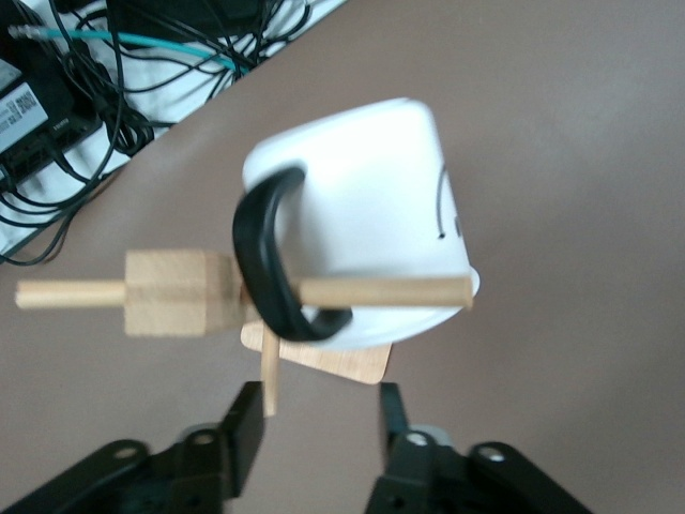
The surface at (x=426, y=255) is 28.4 centimeters above the table.
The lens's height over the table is 45.6 centimeters.
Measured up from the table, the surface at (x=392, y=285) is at 32.8 centimeters.
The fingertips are 29.0 centimeters off the table.
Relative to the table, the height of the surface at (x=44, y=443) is 0.0 centimeters.
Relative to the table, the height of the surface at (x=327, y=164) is 29.4 centimeters.
